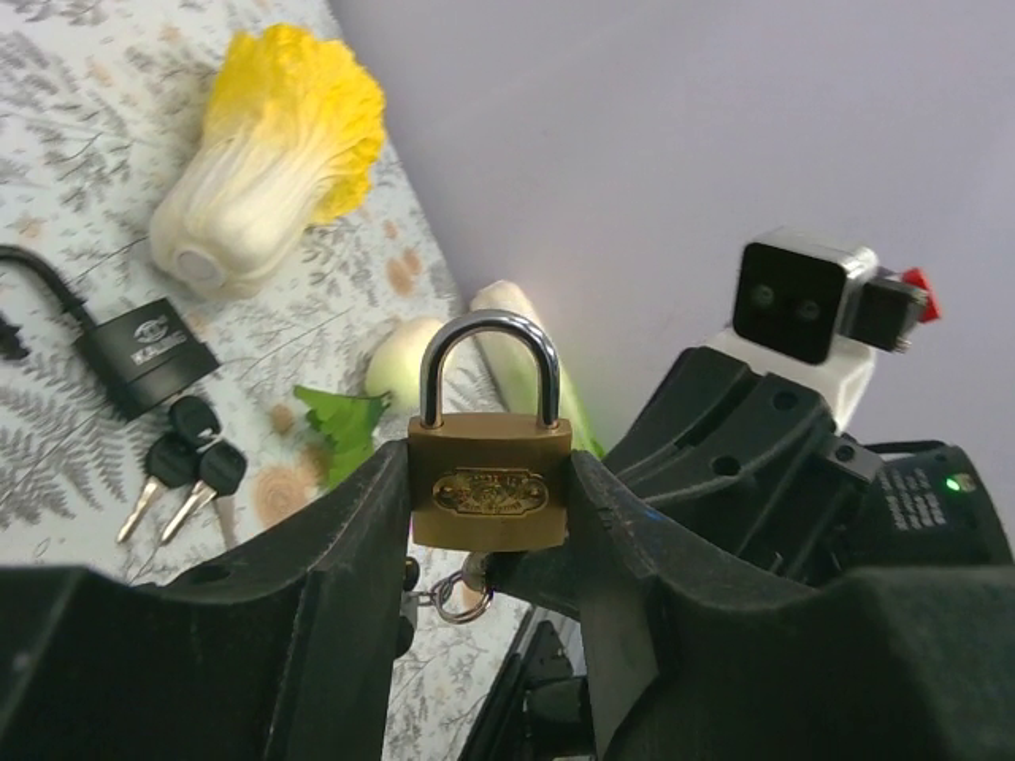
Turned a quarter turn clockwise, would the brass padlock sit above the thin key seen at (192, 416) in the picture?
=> no
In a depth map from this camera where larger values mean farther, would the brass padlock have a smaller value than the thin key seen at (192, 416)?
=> yes
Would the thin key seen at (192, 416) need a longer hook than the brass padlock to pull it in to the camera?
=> yes
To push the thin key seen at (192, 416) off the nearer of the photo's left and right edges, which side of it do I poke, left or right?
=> right
